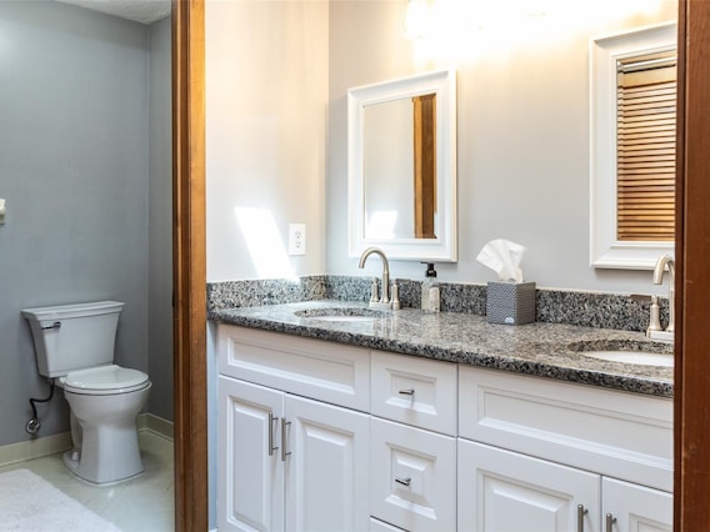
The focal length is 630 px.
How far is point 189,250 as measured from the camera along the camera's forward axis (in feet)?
6.79

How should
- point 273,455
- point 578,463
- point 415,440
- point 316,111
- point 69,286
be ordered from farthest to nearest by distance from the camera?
1. point 69,286
2. point 316,111
3. point 273,455
4. point 415,440
5. point 578,463

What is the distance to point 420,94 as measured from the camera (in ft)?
7.10

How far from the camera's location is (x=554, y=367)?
1.27m

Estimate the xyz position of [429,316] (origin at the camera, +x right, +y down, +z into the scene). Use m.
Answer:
(0.24, 0.16, 2.00)

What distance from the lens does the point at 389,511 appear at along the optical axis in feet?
5.23

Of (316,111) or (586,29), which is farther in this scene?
(316,111)

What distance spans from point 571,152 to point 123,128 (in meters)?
2.54

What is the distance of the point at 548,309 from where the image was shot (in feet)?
6.11

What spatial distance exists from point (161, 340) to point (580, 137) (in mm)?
2521

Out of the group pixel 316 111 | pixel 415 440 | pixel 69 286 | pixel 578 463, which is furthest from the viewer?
pixel 69 286

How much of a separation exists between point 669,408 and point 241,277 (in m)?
1.48

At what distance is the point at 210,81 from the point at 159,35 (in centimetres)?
161

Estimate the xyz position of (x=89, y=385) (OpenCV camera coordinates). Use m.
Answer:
(-1.22, 0.55, 2.87)

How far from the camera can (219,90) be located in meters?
2.14

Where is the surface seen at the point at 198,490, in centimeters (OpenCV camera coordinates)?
(-53, 75, 210)

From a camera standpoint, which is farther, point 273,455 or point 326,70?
point 326,70

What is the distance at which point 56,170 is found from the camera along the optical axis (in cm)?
321

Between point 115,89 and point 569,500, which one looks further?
point 115,89

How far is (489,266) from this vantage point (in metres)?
1.87

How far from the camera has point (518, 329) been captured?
5.69 ft

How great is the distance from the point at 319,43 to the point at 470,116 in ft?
2.53

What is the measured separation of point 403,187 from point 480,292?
488 mm
